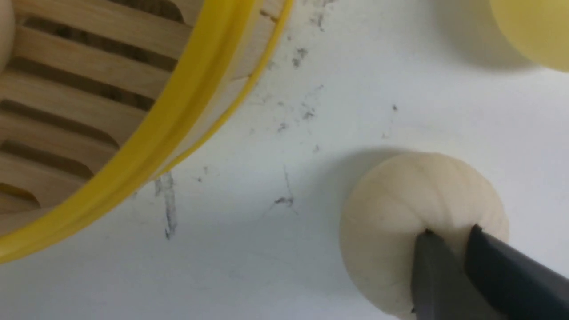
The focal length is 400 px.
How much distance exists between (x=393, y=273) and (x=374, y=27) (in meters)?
0.08

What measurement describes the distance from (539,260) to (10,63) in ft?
0.61

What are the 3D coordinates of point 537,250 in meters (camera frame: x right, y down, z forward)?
(0.088, 0.030, 0.145)

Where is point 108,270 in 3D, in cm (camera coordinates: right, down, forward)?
(-7.6, 4.2, 16.6)

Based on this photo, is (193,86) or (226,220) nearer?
(193,86)

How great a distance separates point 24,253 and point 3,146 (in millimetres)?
51

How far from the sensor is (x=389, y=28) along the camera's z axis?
132mm

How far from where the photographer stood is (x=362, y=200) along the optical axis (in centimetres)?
12.5

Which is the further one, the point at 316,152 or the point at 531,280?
the point at 316,152

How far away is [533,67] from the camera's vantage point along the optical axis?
0.428 ft

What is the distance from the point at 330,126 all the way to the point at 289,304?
0.241ft

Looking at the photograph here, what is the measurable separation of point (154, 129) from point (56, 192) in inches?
2.71

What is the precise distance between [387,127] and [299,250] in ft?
0.19

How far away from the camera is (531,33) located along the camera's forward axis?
11.0 centimetres

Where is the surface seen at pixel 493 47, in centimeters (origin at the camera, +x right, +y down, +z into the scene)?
(6.4, -3.9, 13.0)

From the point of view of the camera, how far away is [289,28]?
136 millimetres

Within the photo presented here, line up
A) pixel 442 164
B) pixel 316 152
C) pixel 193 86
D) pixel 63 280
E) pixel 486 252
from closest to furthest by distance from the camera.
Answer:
pixel 193 86 < pixel 486 252 < pixel 442 164 < pixel 316 152 < pixel 63 280

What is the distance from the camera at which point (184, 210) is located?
0.16 meters

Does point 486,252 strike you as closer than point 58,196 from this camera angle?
Yes

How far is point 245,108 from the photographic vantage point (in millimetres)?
144

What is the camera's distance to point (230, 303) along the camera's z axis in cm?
16.4

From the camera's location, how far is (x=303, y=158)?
146 millimetres

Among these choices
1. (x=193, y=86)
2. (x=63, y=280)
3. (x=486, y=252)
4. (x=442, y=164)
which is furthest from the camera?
(x=63, y=280)
